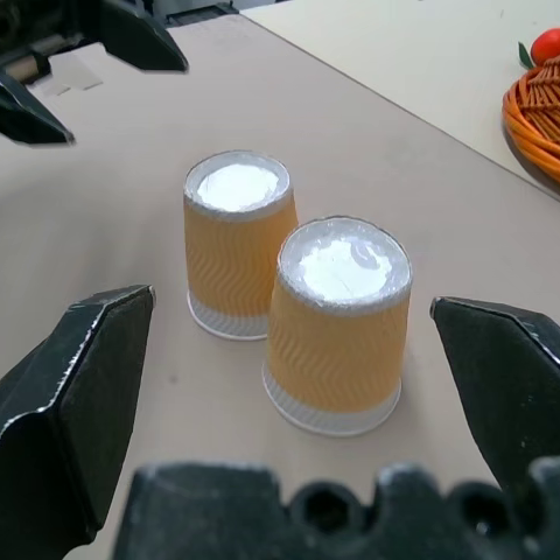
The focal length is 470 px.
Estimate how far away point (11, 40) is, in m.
0.206
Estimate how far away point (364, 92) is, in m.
0.466
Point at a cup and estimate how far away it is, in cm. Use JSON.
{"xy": [343, 282], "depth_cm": 18.3}
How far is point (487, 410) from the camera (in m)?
0.082
